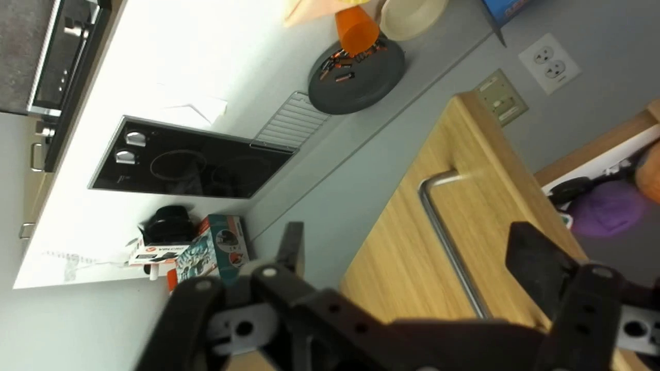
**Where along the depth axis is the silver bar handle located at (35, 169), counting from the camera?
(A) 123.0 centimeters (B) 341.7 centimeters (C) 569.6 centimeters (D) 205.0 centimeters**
(A) 123.0 centimeters

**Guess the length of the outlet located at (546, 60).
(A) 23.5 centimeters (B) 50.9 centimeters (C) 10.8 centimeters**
(C) 10.8 centimeters

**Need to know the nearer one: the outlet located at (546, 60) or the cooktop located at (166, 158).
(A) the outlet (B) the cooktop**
(A) the outlet

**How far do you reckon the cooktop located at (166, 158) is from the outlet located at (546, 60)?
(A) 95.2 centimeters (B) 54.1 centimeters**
(A) 95.2 centimeters

